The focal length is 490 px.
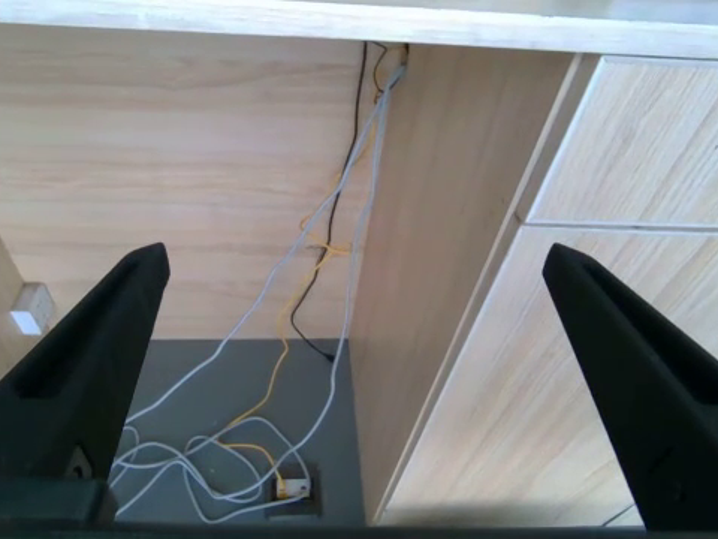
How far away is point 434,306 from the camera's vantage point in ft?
1.851

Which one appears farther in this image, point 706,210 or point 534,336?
point 534,336

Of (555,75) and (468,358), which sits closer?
(555,75)

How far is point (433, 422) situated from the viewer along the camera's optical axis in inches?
23.03

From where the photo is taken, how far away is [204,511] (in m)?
0.980

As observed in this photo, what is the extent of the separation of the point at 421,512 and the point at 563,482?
0.224 m

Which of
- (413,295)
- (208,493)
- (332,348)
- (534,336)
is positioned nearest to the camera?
(534,336)

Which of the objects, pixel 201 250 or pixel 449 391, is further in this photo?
pixel 201 250

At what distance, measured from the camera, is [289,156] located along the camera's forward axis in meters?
0.893

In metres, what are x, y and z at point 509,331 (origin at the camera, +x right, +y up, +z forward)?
(0.134, -0.056, 0.459)

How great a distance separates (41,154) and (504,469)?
901 mm

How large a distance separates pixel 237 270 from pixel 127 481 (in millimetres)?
487

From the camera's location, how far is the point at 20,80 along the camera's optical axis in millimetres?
759

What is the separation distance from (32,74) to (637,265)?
856 millimetres

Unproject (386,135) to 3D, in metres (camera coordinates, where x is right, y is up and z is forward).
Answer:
(0.046, 0.218, 0.836)

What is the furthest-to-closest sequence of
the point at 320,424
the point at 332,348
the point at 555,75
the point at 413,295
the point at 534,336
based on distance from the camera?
1. the point at 332,348
2. the point at 320,424
3. the point at 413,295
4. the point at 534,336
5. the point at 555,75

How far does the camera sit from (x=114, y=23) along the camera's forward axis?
0.242m

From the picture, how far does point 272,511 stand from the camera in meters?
0.993

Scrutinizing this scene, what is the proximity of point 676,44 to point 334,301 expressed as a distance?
36.75 inches

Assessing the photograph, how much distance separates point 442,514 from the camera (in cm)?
82.8

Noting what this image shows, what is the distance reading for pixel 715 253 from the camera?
0.401 meters

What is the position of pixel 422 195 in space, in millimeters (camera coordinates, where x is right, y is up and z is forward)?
(79, 91, 635)

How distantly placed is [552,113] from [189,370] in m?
1.044
